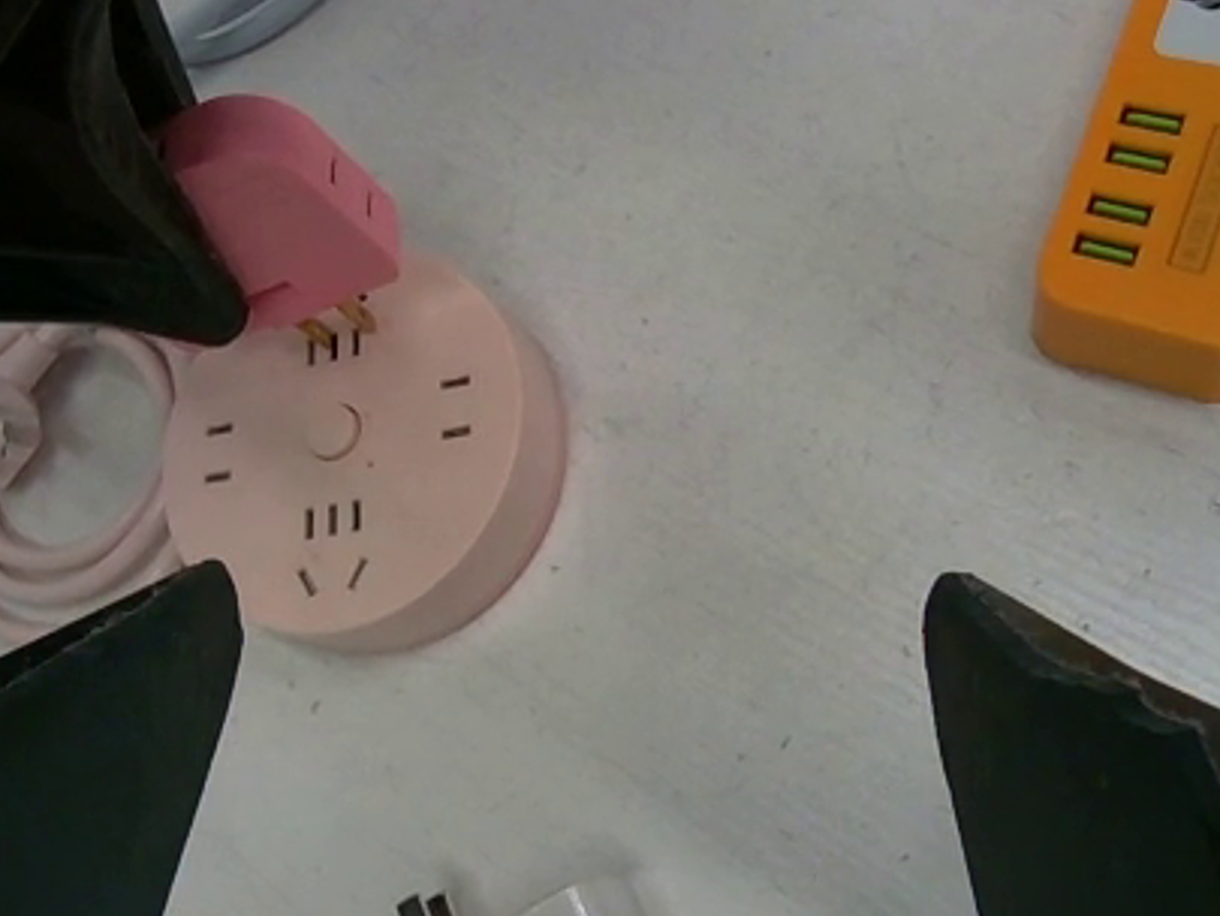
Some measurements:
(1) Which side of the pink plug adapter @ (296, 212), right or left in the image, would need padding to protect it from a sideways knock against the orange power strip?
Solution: right
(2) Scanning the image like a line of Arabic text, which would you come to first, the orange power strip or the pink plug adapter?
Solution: the orange power strip
